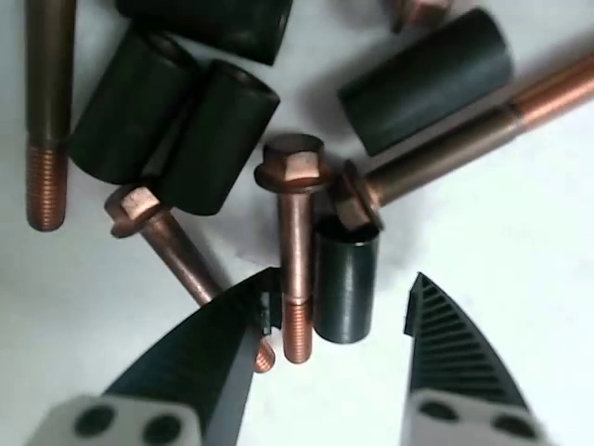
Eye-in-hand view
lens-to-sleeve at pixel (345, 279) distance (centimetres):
11.2
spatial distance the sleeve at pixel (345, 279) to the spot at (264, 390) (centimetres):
6.6
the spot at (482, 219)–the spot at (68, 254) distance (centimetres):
12.3
